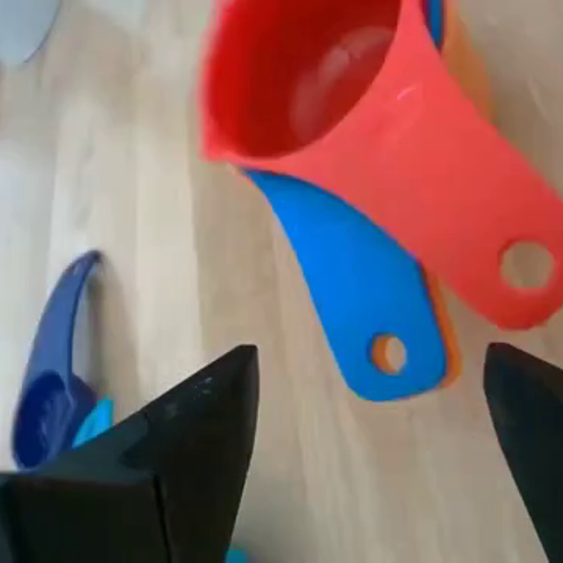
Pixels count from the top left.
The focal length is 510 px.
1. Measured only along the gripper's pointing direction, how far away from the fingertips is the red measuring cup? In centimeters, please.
8.6 centimetres.
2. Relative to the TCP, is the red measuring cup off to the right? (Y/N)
N.
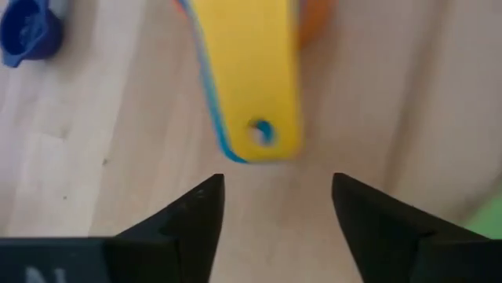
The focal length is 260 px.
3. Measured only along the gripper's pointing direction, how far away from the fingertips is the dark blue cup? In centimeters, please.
13.6 centimetres.
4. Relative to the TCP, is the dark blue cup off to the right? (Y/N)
N.
